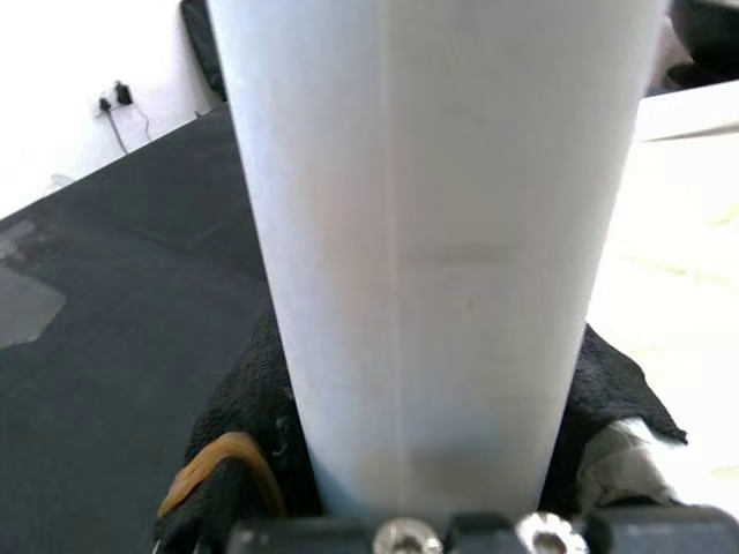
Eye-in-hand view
Camera distance of point (407,139), in centimetres? -> 4.2 cm
From the camera, how far is the leg @ (422,231), in centimetres? -> 4.7 cm
Say how far point (564,104) is from the leg @ (422,231). Give it in centimetres. -> 1.7 cm
